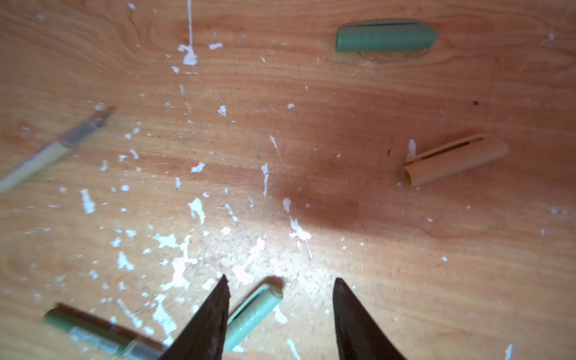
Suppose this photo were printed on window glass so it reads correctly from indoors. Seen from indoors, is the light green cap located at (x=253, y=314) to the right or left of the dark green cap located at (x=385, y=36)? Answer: Left.
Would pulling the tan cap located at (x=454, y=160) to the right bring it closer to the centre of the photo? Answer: No.
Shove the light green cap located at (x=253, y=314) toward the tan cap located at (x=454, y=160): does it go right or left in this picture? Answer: Right.
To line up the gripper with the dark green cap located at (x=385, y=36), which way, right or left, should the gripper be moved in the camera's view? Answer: Right.
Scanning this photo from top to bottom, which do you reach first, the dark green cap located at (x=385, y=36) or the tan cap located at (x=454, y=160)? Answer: The dark green cap.
